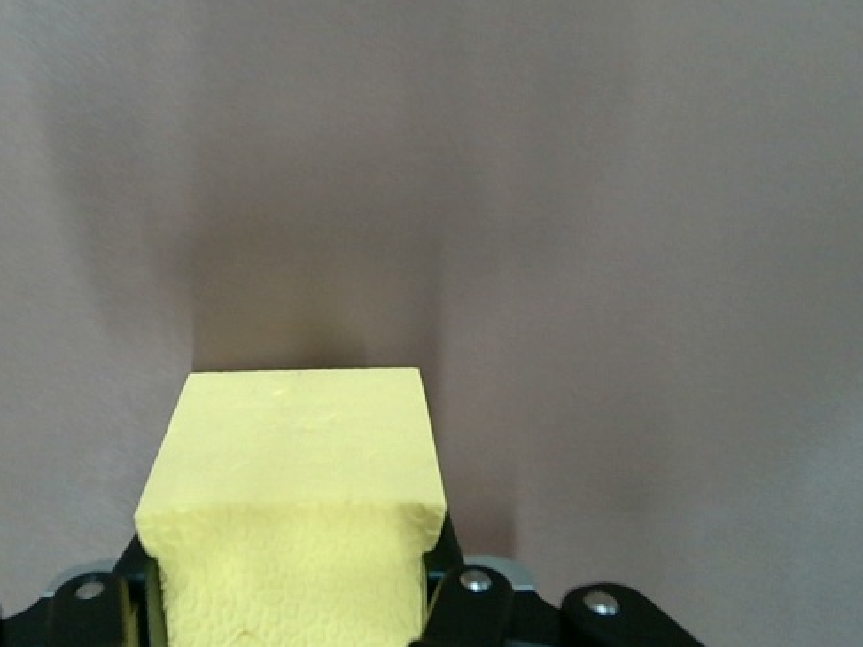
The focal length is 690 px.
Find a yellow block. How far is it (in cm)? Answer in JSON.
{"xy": [289, 516], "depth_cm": 11.9}
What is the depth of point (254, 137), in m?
0.17
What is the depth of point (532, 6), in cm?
17.2
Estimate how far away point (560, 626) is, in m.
0.11
